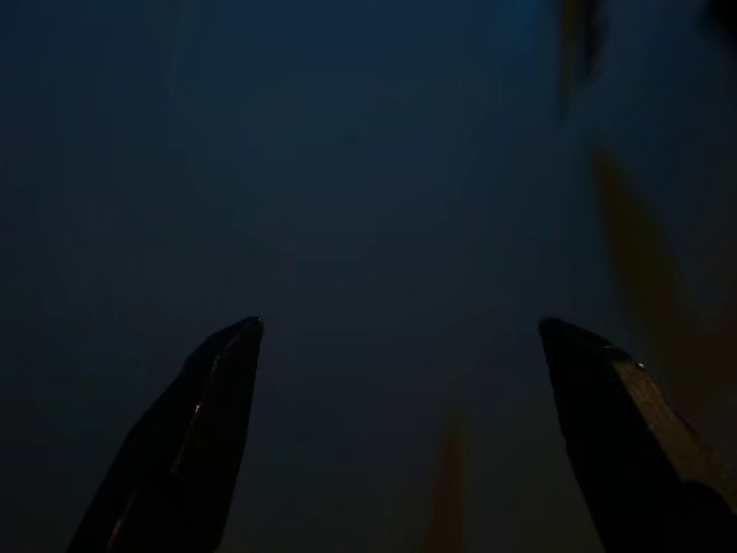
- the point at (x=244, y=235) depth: 12.5 cm
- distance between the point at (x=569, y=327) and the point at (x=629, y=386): 2.4 cm
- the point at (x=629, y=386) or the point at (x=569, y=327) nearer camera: The point at (x=629, y=386)
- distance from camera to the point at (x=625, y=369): 7.6 cm
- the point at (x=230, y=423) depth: 8.8 cm
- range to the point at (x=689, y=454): 6.3 cm
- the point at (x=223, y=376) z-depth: 8.5 cm
